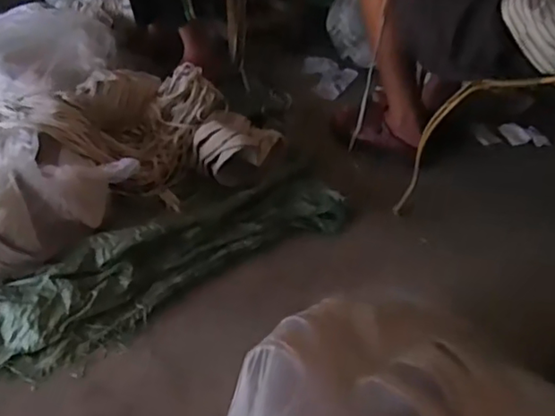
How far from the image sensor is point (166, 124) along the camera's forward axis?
141.8 cm

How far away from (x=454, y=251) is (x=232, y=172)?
49.6cm

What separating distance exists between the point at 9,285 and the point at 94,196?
0.245 metres

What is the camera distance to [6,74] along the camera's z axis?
1.562 meters

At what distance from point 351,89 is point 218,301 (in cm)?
91.7

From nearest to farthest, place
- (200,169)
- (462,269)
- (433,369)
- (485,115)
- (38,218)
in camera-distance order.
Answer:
1. (433,369)
2. (38,218)
3. (462,269)
4. (200,169)
5. (485,115)

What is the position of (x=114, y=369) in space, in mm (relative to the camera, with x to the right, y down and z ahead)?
(-271, 269, 991)

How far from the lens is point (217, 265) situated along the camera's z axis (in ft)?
3.918

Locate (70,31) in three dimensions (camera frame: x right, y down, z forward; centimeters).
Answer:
(-58.7, -49.9, 170.4)

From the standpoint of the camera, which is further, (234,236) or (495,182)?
(495,182)

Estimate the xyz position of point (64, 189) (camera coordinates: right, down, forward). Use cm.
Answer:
(-42.4, -3.7, 119.1)

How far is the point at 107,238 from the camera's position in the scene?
1.156m

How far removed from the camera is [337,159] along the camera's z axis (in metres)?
1.514

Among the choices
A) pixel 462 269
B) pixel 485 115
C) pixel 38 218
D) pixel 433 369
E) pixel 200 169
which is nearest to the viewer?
pixel 433 369

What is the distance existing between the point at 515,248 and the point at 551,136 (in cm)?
49.2

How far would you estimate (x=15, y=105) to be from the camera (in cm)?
129.0

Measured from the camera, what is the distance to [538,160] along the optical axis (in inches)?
63.91

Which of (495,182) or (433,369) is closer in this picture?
(433,369)

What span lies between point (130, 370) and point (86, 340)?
117 millimetres

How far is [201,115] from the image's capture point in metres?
1.415

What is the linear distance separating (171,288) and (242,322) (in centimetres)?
16.5

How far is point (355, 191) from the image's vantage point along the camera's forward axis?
142.2 cm

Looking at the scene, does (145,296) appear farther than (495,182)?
No
